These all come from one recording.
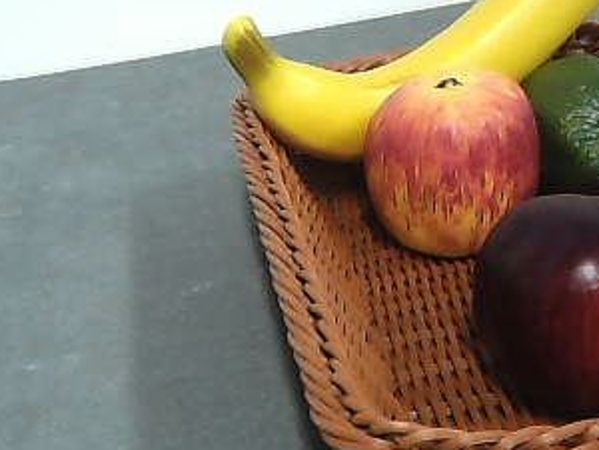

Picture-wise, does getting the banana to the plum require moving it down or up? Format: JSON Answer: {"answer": "down"}
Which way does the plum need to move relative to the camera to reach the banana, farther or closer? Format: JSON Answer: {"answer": "farther"}
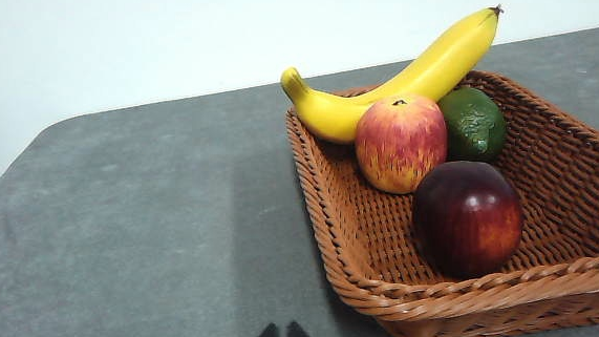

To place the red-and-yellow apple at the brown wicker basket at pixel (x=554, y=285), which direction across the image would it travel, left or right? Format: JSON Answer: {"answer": "right"}
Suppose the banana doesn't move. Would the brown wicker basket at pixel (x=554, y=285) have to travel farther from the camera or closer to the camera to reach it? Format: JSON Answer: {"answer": "farther"}
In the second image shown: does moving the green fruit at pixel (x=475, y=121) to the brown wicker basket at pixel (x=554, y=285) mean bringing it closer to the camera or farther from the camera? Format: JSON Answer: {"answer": "closer"}
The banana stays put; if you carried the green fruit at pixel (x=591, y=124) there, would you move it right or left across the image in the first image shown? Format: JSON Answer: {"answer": "left"}
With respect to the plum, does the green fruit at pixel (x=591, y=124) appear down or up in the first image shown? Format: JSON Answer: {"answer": "up"}
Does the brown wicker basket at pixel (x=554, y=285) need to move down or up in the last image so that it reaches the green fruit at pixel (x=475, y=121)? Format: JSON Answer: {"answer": "up"}
